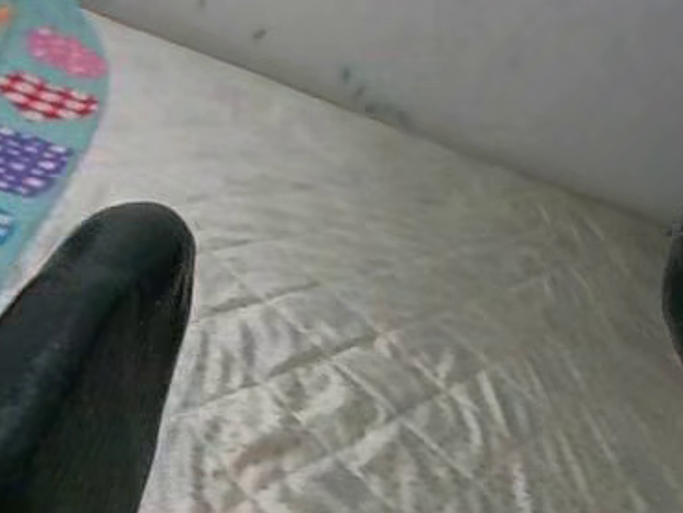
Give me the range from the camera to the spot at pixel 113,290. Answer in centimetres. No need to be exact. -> Depth: 8 centimetres.
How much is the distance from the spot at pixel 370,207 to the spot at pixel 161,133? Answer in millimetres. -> 316 millimetres
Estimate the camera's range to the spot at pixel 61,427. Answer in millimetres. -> Roughly 64 millimetres.
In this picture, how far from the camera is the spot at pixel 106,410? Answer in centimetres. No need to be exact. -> I'd estimate 7 centimetres.
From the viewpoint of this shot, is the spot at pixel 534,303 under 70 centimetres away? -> No
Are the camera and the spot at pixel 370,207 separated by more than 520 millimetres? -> Yes
